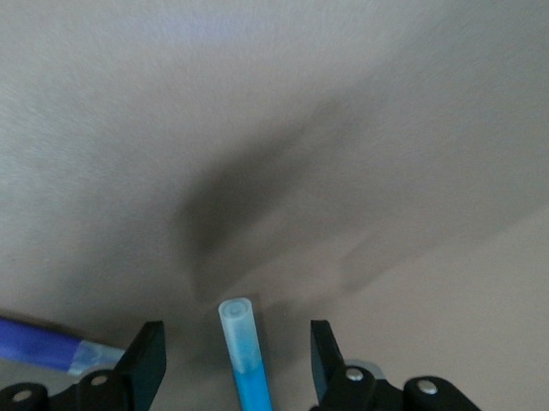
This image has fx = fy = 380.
left-right and up-down from the tool axis to the marker (inches): 0 to the right / 1 down
viewer distance to the marker (inches): 7
